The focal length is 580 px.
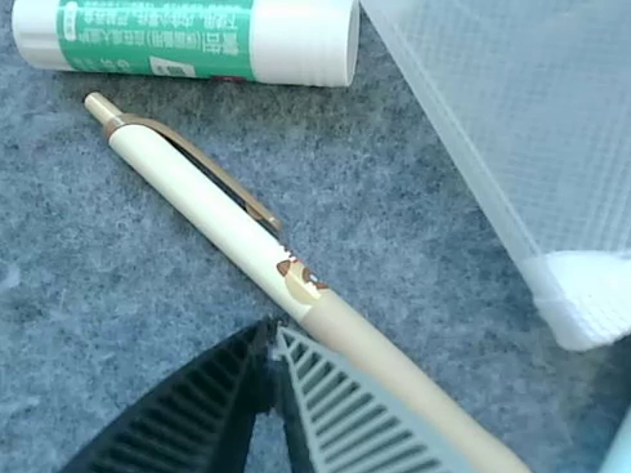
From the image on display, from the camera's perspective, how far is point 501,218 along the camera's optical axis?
0.131 meters

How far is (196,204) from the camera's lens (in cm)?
13.7

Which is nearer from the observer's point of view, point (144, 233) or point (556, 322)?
point (556, 322)

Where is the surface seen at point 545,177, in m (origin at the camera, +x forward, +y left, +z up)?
(0.131, -0.050, 0.013)

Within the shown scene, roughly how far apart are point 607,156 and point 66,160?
13.1 centimetres

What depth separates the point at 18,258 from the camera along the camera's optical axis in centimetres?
15.3

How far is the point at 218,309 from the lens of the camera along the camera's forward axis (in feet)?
0.465

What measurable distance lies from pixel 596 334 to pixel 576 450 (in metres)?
0.040

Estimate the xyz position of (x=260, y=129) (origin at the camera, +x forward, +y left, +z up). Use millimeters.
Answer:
(144, 14, 26)

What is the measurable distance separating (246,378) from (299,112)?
0.065 metres

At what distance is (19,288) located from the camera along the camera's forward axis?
0.152 m

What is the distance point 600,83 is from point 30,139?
14.1 cm

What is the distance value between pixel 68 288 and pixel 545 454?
120 millimetres

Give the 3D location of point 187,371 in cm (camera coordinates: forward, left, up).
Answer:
(11.1, 2.5, -2.6)

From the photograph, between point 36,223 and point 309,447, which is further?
point 36,223

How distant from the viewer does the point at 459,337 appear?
131mm

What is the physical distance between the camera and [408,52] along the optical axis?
0.138 meters

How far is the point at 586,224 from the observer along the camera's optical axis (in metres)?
0.128

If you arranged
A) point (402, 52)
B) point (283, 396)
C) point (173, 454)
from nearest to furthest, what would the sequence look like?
point (173, 454), point (283, 396), point (402, 52)

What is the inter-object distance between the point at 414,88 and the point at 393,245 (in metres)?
0.037

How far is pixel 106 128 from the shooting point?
0.144m

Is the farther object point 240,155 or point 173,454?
point 240,155

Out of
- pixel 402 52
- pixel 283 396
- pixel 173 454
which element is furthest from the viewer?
pixel 402 52
